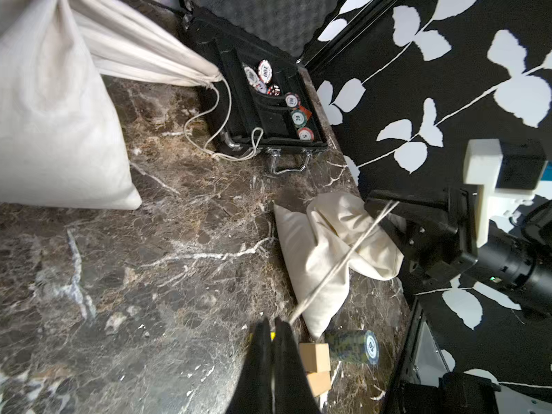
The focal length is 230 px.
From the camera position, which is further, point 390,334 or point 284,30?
point 390,334

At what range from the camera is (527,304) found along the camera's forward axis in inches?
9.30

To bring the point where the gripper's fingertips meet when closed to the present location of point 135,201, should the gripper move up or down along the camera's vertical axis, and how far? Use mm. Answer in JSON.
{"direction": "up", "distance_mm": 53}

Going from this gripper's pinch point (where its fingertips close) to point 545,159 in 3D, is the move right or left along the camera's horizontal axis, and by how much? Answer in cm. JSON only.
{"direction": "right", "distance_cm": 18.9}

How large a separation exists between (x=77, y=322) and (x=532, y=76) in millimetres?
811

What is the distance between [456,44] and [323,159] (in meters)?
0.38

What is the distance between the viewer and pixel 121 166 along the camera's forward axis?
0.627 ft

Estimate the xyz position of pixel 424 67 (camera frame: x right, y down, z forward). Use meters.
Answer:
(0.369, -0.326, 0.576)

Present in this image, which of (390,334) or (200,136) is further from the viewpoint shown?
(390,334)

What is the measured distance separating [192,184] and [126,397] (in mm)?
201

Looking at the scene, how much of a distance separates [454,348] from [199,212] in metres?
0.81

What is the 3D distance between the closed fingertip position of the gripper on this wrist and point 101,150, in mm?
167

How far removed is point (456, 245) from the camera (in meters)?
0.22

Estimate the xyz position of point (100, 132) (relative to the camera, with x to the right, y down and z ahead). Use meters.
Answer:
(-0.125, -0.050, 0.162)

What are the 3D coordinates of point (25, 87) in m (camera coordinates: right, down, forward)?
(-0.126, -0.056, 0.113)

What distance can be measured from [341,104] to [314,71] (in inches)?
5.38

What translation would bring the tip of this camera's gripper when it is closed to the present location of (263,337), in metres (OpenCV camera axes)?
(-0.003, -0.004, -0.011)

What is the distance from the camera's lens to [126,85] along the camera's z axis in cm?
27.3

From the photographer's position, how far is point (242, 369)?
0.07 m

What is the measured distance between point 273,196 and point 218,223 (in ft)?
0.41

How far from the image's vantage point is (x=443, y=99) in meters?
0.57

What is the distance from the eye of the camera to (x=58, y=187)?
0.495ft

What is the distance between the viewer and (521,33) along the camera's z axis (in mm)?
470

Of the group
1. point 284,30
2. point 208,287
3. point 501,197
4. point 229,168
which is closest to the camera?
point 501,197

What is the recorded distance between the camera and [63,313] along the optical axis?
7.01 inches

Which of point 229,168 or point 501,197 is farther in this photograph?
point 229,168

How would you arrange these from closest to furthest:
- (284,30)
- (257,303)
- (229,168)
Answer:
(257,303)
(229,168)
(284,30)
